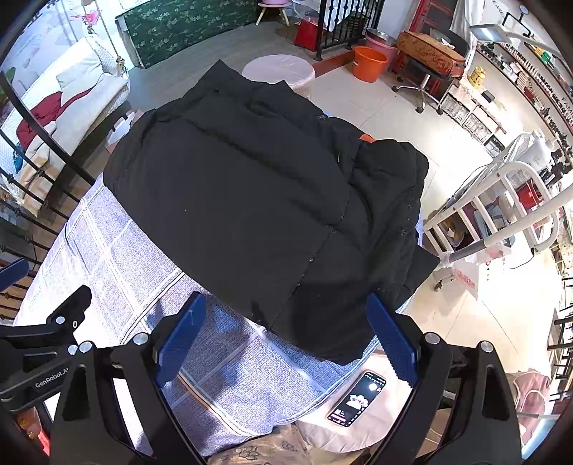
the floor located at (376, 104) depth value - 54.0 inches
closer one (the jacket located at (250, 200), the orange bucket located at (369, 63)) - The jacket
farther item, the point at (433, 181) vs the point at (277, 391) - The point at (433, 181)
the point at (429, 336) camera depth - 2.6 inches
